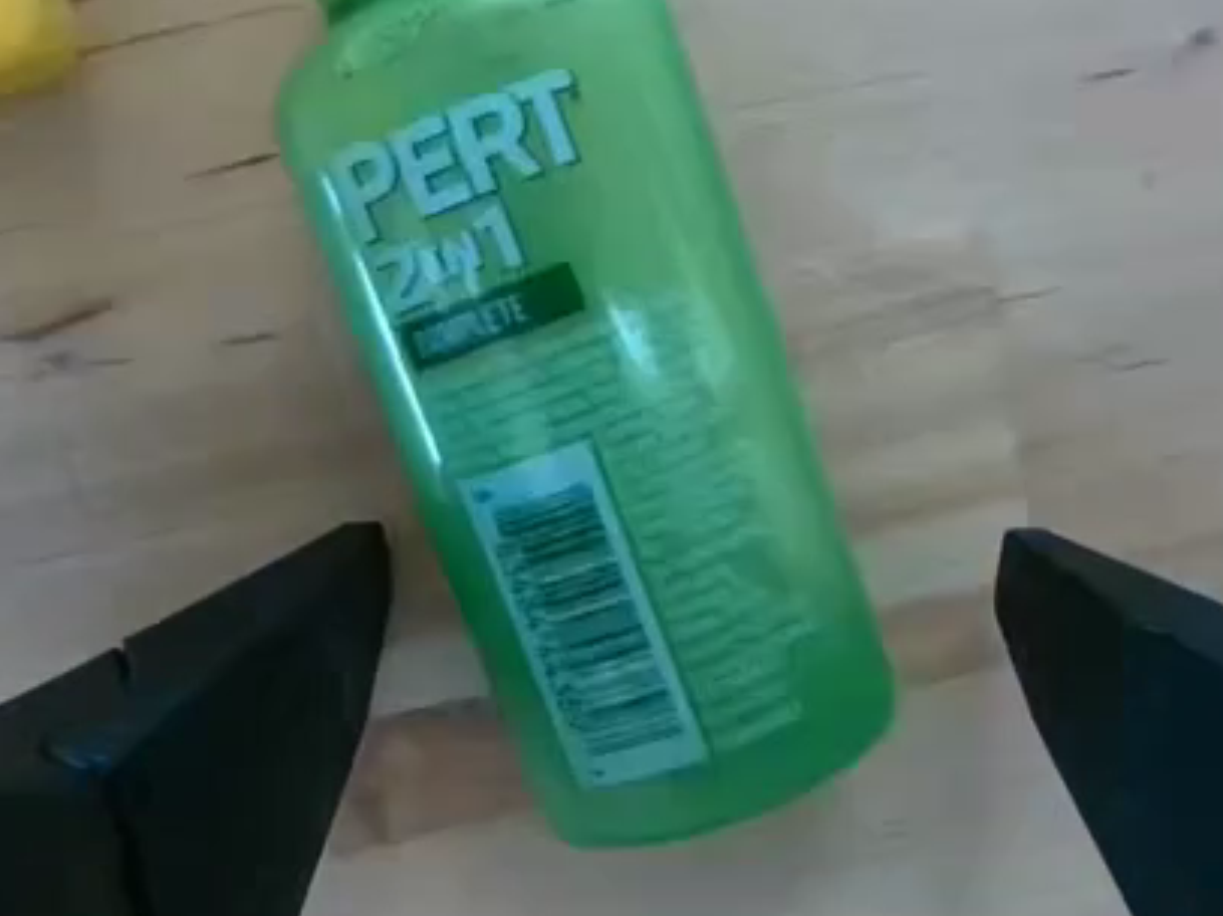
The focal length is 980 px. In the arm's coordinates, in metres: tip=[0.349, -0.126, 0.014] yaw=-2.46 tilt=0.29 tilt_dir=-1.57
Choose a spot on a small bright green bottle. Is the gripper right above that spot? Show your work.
Small bright green bottle: at (588, 426)
Going straight down, the gripper lands at: (689, 572)
Gap right in the image ≈ -0.014 m
Gap up in the image ≈ 0.021 m
Image right, in the arm's axes = (cos(yaw), sin(yaw)) = (cos(-2.46), sin(-2.46)) = (-0.777, -0.630)
Image up, in the arm's axes = (-sin(yaw), cos(yaw)) = (0.630, -0.777)
Move = gap right * image right + gap up * image up = -0.014 * (-0.777, -0.630) + 0.021 * (0.630, -0.777) = (0.024, -0.007) m
Target = tip + move = (0.349, -0.126) + (0.024, -0.007) = (0.373, -0.133) m
Distance to move = sqrt(0.024^2 + (-0.007)^2) = 0.025 m
Lined up (within 0.02 m)? 0.025 >= 0.02, so no
